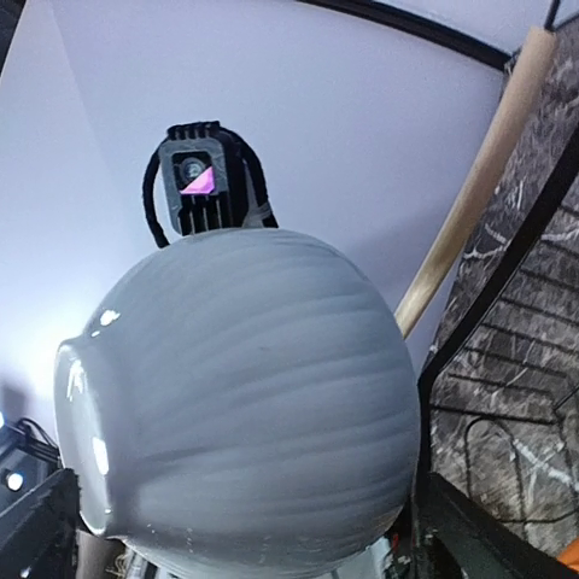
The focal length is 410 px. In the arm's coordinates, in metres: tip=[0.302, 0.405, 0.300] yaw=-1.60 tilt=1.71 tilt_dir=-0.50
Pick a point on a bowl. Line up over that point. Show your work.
Bowl: pixel (245, 411)
Going straight down, the gripper lands: right of the picture
Error right in the picture ≈ 0.024 m (as if seen from straight overhead; perspective puts the point's pixel left of the landing spot)
Error up in the picture ≈ -0.008 m
Picture right, in the arm's axes = (cos(yaw), sin(yaw)) = (cos(-1.60), sin(-1.60)) = (-0.029, -1.000)
Picture up, in the arm's axes = (-sin(yaw), cos(yaw)) = (1.000, -0.029)
Move = error right × picture right + error up × picture up = 0.024 × (-0.029, -1.000) + (-0.008) × (1.000, -0.029) = (-0.009, -0.024) m
Goal = tip + move = (0.302, 0.405) + (-0.009, -0.024) = (0.293, 0.381) m
Length of the move = √((-0.009)² + (-0.024)²) = 0.026 m
Lined up to begin with (within 0.02 m)? 0.026 ≥ 0.02, so no
